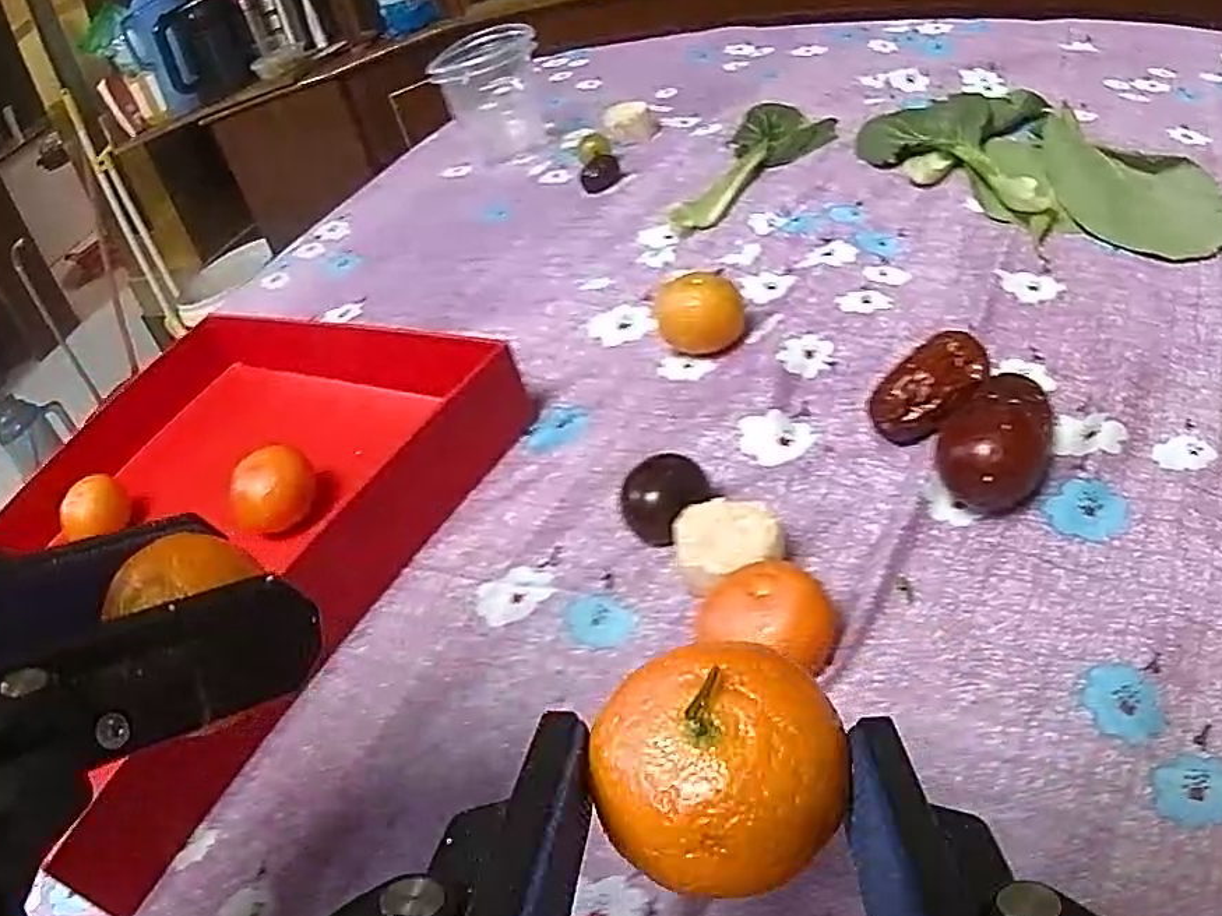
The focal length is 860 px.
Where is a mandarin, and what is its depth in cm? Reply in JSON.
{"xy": [718, 751], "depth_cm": 10.3}
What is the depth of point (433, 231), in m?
0.487
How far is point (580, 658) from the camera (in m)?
0.232
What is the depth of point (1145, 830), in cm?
16.4
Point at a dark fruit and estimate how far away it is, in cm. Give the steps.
Pixel: (664, 488)
Edge pixels: (630, 528), (693, 461)
Span in pixels = √((693 - 630)² + (528 - 461)²) = 92 px
Physical span ≈ 2.7 cm
Distance = focal length × physical span / span in pixels = 860 × 2.7 / 92 = 25.2 cm
